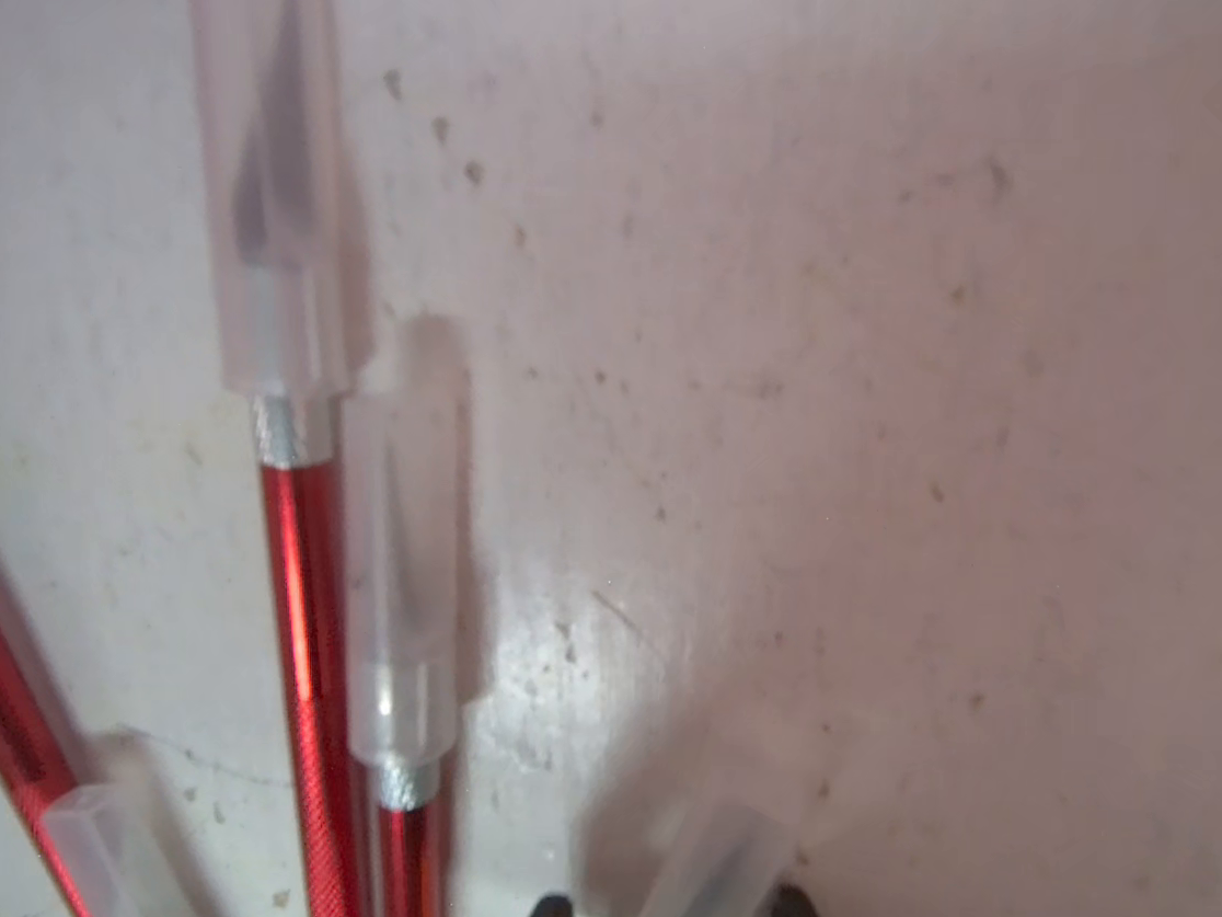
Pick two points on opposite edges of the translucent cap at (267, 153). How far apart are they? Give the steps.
True size ≈ 1.4 cm
Edge pixels: (205, 159), (336, 147)
Apparent size = √((336 - 205)² + (159 - 147)²) = 132 px
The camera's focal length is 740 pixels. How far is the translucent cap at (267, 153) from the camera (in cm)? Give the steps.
Depth = focal length × true size / apparent size = 740 × 1.4 / 132 = 7.8 cm
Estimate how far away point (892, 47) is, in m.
0.067
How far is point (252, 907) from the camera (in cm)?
11.9
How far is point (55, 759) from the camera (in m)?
0.111
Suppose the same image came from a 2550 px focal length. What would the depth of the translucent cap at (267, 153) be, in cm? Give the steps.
Depth = focal length × true size / apparent size = 2550 × 1.4 / 132 = 27.0 cm
